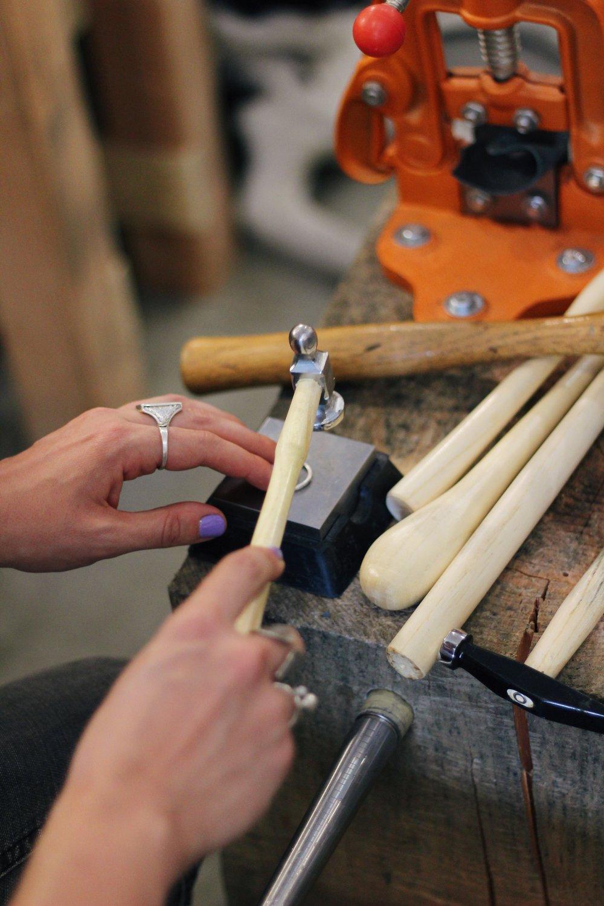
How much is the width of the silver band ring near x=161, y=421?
19 mm
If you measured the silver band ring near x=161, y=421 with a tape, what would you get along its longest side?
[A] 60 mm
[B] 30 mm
[B] 30 mm
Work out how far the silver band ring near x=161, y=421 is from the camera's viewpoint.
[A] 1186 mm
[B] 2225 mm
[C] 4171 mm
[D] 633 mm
[D] 633 mm
